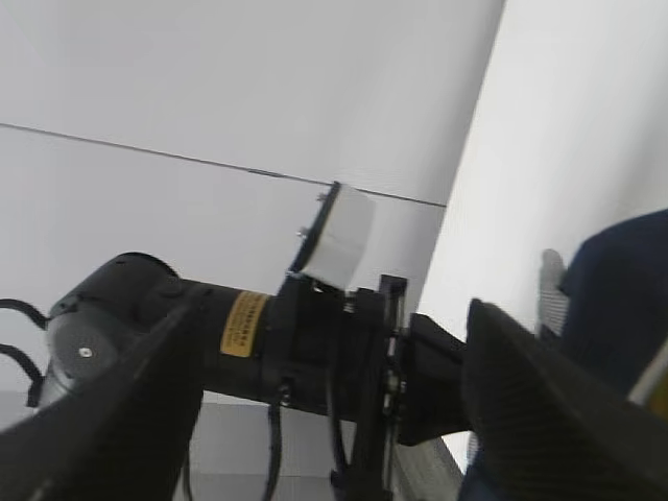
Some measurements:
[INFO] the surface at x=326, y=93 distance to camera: 69.9 cm
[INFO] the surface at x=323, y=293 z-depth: 22.7 cm
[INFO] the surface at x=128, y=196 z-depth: 71.3 cm
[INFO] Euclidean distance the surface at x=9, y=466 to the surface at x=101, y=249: 73.7 cm
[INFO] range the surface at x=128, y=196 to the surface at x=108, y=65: 17.4 cm
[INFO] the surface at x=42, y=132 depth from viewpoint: 65.9 cm
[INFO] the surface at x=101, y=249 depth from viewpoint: 73.7 cm
